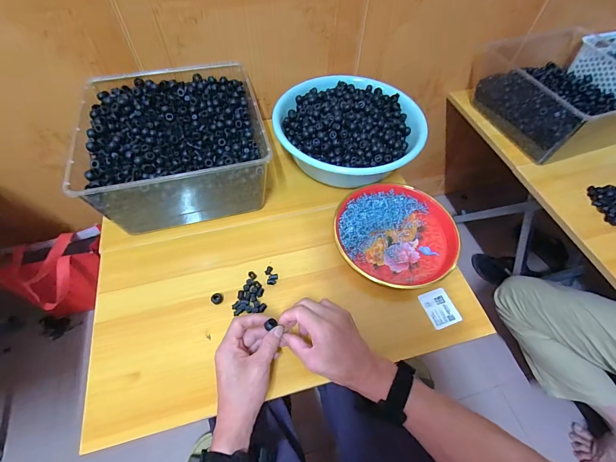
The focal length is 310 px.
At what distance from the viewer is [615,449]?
676 mm

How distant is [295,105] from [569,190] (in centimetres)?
58.2

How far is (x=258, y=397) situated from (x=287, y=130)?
0.460m

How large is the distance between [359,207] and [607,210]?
0.465 metres

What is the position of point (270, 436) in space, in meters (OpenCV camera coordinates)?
(-0.054, 0.293, 0.447)

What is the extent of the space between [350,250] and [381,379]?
0.217 meters

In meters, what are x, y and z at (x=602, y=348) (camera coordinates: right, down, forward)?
(0.599, 0.239, 0.637)

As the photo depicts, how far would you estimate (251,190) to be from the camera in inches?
20.87

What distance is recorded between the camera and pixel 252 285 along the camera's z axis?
19.93 inches

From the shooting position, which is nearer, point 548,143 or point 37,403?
point 548,143

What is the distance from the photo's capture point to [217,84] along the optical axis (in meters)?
0.596

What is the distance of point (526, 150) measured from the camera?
66.7cm

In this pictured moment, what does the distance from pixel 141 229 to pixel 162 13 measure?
34.7 centimetres

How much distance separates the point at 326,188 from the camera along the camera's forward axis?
625 mm

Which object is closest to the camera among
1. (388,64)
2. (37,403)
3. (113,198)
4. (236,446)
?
(236,446)

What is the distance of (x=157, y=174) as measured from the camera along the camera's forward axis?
1.665 ft

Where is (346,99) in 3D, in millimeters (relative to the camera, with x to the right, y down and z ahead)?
(77, -263, 623)

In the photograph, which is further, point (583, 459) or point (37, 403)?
point (37, 403)

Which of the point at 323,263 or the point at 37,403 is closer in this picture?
the point at 323,263

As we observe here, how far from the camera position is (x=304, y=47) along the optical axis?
607 mm

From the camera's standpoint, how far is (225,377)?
1.246 ft

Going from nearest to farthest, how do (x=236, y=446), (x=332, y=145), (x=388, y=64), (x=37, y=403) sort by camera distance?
1. (x=236, y=446)
2. (x=332, y=145)
3. (x=388, y=64)
4. (x=37, y=403)

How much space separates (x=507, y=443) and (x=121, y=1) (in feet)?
2.486
